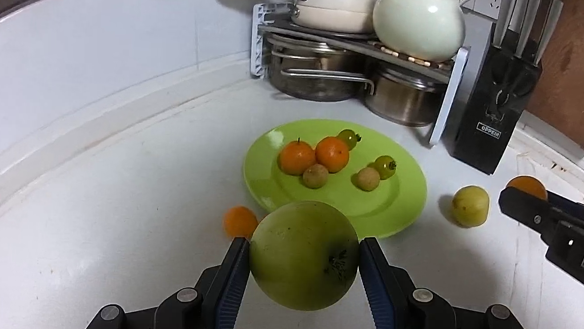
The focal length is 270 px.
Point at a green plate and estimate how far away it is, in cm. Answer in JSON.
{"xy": [382, 211], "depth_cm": 28.5}
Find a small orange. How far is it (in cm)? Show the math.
Position in the image: (333, 151)
Edges: (319, 142), (346, 164)
Size in pixels = sqrt((346 - 319)^2 + (164 - 142)^2) = 35 px
True size ≈ 4.1 cm
Distance from the camera = focal length * true size / size in pixels = 270 * 4.1 / 35 = 31.6 cm
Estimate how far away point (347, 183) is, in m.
0.327
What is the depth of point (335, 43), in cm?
41.8
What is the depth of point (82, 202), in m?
0.255
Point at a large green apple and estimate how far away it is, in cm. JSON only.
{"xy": [306, 245], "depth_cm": 9.9}
